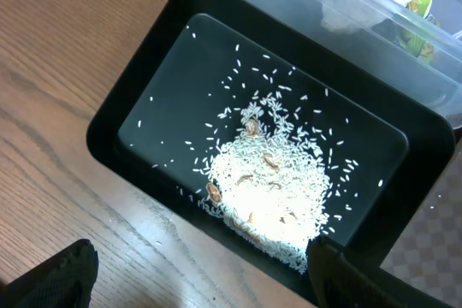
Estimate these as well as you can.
Determine if the end effector, advanced 0.1 m along its pointing direction, would still be short of the black tray at (423,150). (Y/N)

Y

Looking down from my wrist, is the black tray at (423,150) off to my left? (Y/N)

N

